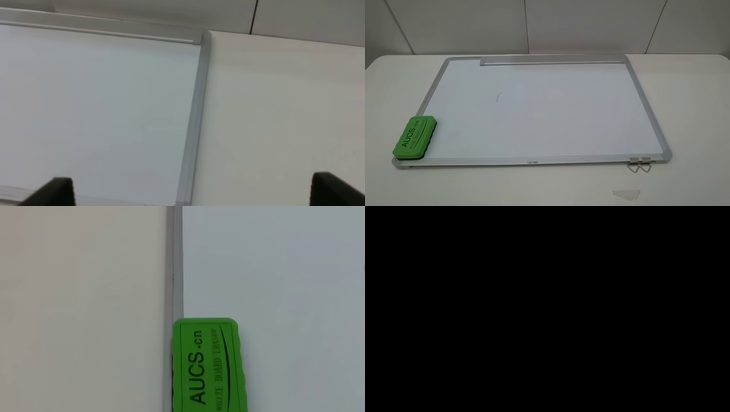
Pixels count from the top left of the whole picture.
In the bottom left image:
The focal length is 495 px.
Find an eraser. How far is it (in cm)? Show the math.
Location: (208, 378)
Edge pixels: (172, 378), (244, 378)
Size in pixels = 244 − 172 = 72 px
Physical size ≈ 5.5 cm
Distance = focal length × physical size ÷ size in pixels = 495 × 5.5 ÷ 72 = 37.8 cm
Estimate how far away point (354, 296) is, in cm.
47.0
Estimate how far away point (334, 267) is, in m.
0.491
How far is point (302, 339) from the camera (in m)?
0.435
